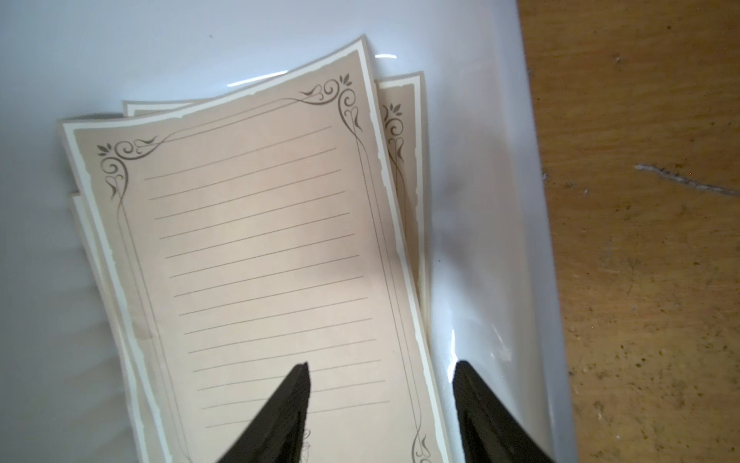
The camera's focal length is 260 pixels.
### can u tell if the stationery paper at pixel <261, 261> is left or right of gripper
Left.

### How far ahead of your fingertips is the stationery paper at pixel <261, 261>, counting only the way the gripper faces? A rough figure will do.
3 inches.

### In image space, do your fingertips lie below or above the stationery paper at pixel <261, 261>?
Below.

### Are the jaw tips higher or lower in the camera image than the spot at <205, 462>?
Higher.

